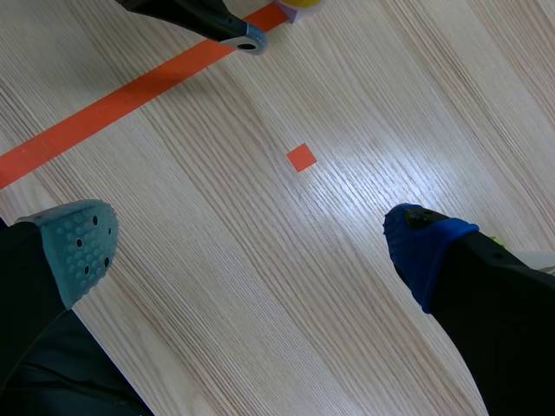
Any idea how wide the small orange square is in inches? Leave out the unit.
0.8
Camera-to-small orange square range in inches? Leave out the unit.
11.5
